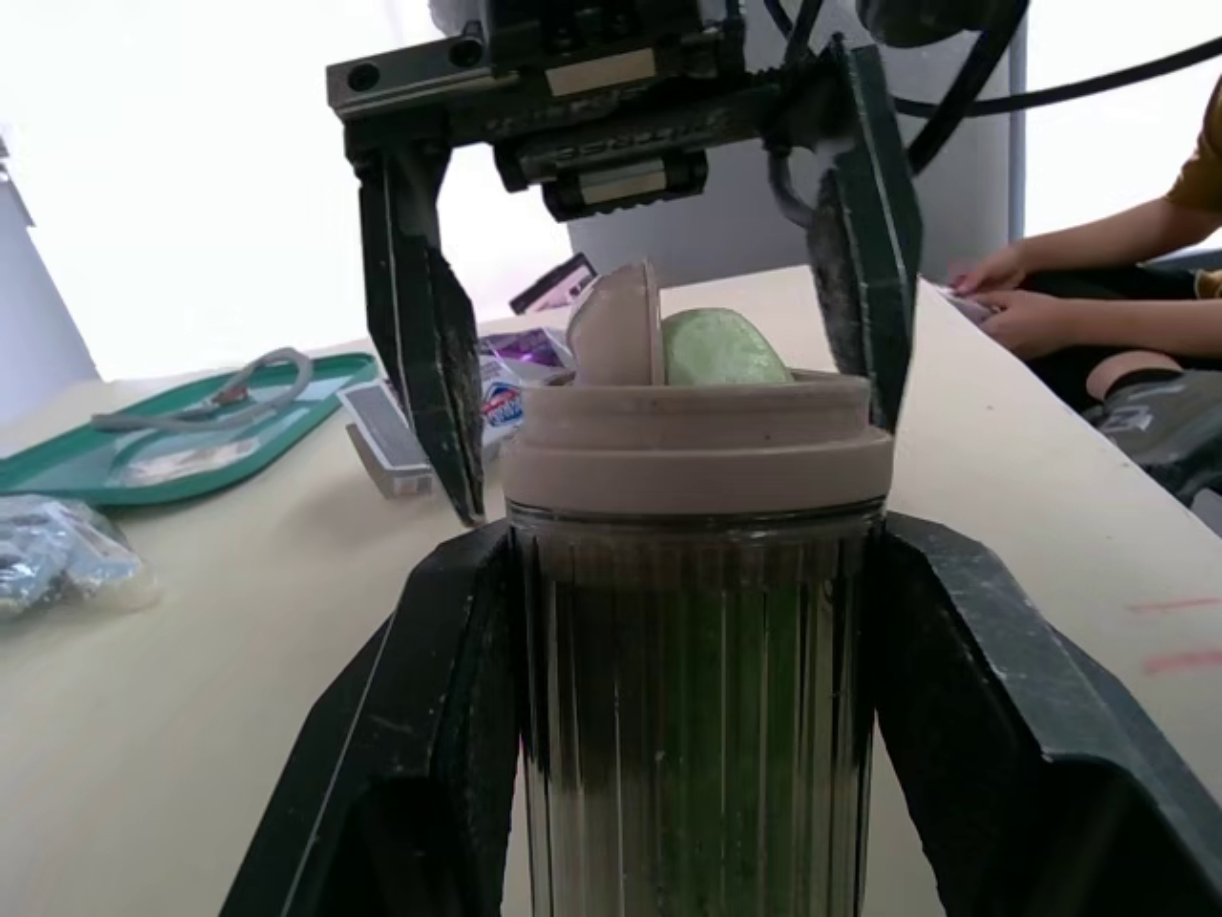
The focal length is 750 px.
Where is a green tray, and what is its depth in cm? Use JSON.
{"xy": [146, 467], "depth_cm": 46.5}
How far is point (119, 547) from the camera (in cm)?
35.1
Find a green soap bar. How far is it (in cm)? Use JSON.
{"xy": [711, 344], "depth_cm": 8.9}
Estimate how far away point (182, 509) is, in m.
0.429
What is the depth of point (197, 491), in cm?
42.9
